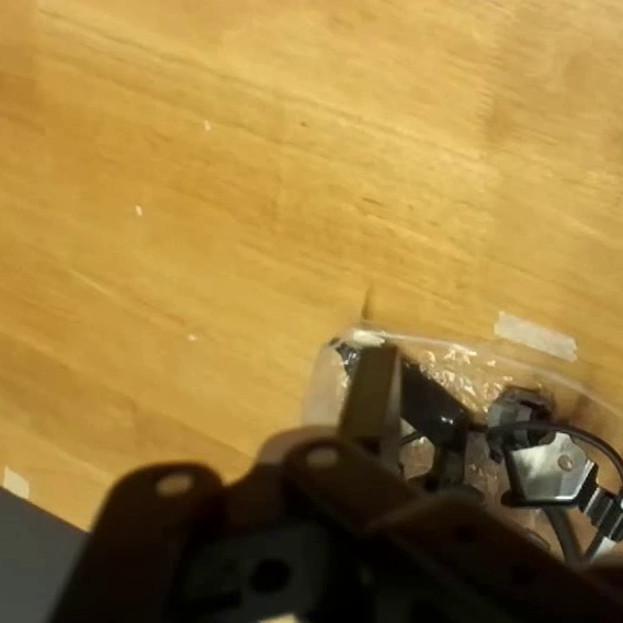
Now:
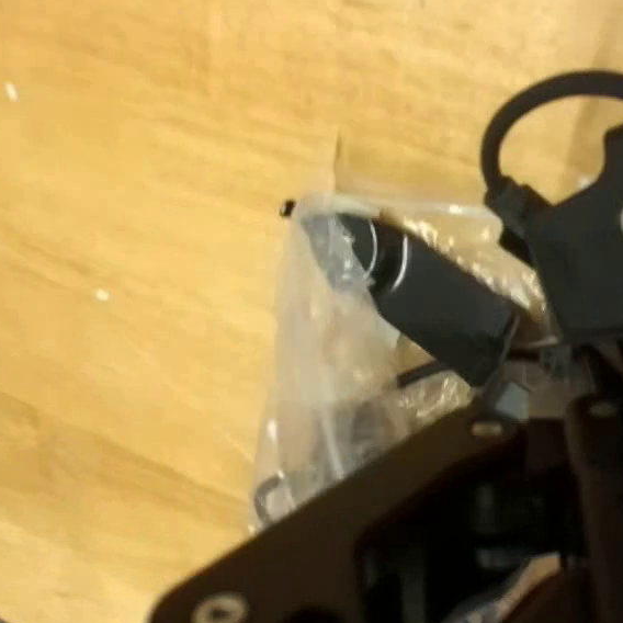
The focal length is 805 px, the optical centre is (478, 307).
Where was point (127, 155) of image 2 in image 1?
[218, 259]
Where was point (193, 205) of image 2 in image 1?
[260, 294]
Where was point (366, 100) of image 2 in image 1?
[375, 252]
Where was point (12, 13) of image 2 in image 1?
[144, 165]
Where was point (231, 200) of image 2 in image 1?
[286, 294]
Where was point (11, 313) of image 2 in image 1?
[124, 340]
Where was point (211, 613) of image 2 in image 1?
on the gripper
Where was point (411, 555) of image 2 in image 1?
on the gripper
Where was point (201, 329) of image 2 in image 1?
[260, 366]
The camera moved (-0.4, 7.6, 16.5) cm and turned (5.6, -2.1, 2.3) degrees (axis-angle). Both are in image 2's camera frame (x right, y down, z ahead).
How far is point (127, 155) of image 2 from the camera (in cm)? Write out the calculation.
In image 1: (218, 259)
Lens distortion: small
With the camera's turn undone = (218, 259) rotated by (-5.6, 2.1, -2.3) degrees = (250, 348)
Parallax in y = 348 - 155 = 193 px
Pixels from centre = 348 - 307 = 41 px
Depth = (focal length · move down - pixels from centre · move ahead) / parallax = (805 · 7.6 - 41 · 16.5) / 193 = (6118 - 676.5) / 193 = 5441.5 / 193 = 28.2 cm
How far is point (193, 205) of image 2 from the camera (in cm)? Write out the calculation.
In image 1: (260, 294)
Lens distortion: small
With the camera's turn undone = (260, 294) rotated by (-5.6, 2.1, -2.3) degrees = (292, 381)
Parallax in y = 381 - 205 = 176 px
Pixels from centre = 381 - 307 = 74 px
Depth = (focal length · move down - pixels from centre · move ahead) / parallax = (805 · 7.6 - 74 · 16.5) / 176 = (6118 - 1221) / 176 = 4897 / 176 = 27.8 cm
